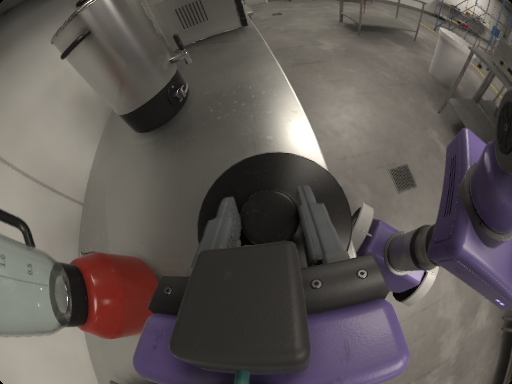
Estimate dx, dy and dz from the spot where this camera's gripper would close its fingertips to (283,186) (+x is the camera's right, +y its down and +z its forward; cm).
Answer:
(1.6, -1.6, 1.8)

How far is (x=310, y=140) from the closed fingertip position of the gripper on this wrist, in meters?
0.255

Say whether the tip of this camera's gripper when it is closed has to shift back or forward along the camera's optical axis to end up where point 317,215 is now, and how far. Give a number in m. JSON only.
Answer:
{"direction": "back", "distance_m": 0.049}

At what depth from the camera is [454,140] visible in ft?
0.840

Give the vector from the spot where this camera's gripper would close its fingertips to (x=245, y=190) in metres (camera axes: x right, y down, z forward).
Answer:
(-0.020, -0.013, 0.025)

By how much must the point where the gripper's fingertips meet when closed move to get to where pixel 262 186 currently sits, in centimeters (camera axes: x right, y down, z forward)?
(-0.3, -1.6, 2.3)

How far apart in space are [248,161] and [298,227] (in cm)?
8.5

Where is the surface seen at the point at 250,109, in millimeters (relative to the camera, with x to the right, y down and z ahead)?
(-13, -197, 428)

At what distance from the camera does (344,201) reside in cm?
16.1

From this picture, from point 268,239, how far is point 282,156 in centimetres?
8.6

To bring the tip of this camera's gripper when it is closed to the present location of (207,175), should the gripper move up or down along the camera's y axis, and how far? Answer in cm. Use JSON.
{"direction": "up", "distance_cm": 4.5}

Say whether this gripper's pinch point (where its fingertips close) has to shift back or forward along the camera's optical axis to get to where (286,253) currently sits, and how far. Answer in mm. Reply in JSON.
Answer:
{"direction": "back", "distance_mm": 108}

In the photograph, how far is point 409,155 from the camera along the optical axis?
3.779 ft

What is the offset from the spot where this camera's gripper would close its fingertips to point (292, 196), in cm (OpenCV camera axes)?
(2.3, -0.7, 1.2)

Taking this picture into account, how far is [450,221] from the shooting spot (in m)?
0.202

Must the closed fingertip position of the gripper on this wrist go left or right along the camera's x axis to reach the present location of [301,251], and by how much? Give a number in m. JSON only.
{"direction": "right", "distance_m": 0.028}

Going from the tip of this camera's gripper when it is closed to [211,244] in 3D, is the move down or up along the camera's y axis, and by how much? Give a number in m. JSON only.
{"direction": "down", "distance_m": 0.019}

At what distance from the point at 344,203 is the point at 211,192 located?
0.129 m

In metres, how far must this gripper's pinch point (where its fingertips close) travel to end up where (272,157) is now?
0.058

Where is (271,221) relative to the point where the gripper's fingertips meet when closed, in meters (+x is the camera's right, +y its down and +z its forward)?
(0.003, 0.012, -0.005)
